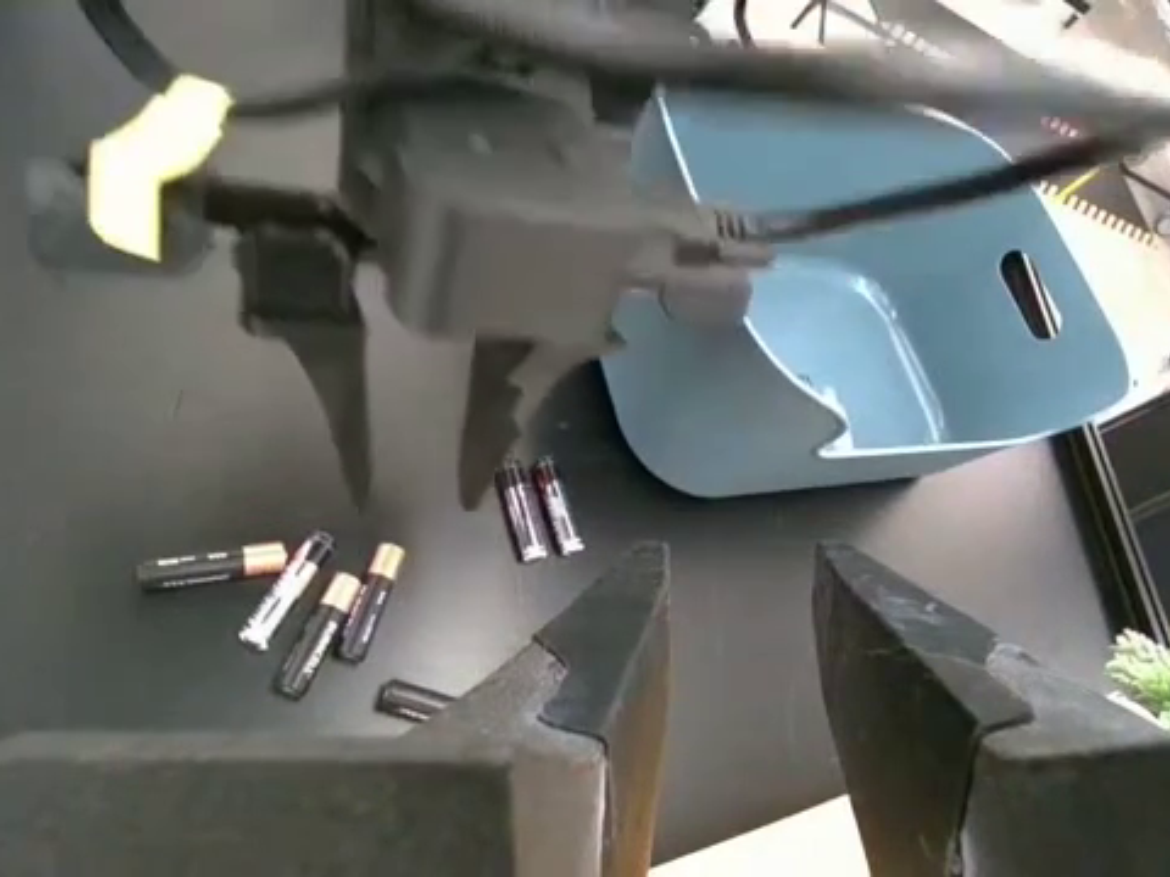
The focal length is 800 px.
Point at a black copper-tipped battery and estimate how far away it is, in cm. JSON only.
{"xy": [371, 600], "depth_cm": 27.9}
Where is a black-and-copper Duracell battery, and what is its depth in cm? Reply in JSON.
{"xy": [305, 656], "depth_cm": 26.1}
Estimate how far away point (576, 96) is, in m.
0.182
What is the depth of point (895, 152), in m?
0.445
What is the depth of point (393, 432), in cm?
32.2
